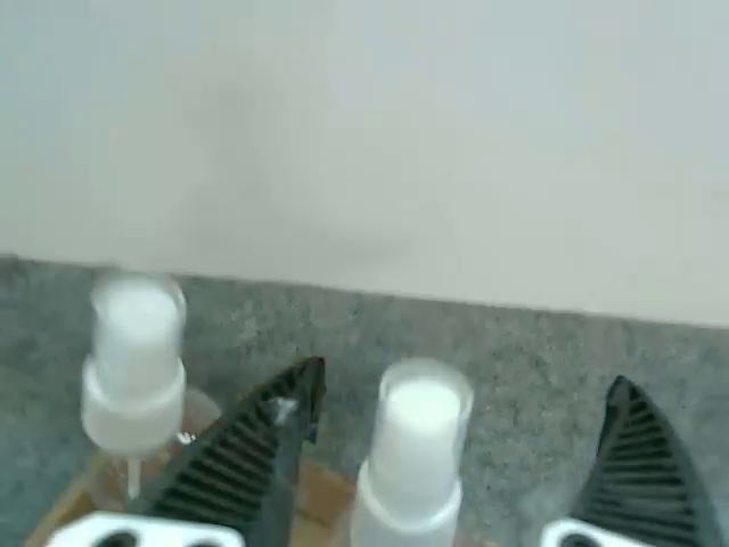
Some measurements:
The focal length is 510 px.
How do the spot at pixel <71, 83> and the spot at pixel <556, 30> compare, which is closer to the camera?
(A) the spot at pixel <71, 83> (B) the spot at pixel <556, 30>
B
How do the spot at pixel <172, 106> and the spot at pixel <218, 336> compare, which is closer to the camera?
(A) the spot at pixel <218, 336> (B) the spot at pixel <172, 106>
B
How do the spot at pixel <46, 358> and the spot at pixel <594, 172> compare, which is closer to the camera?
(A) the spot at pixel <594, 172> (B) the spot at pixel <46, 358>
A
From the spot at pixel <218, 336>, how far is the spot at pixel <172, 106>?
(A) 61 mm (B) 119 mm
B
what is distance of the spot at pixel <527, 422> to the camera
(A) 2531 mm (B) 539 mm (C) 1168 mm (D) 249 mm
D
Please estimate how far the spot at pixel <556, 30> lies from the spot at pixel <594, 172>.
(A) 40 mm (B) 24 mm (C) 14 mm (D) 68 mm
D
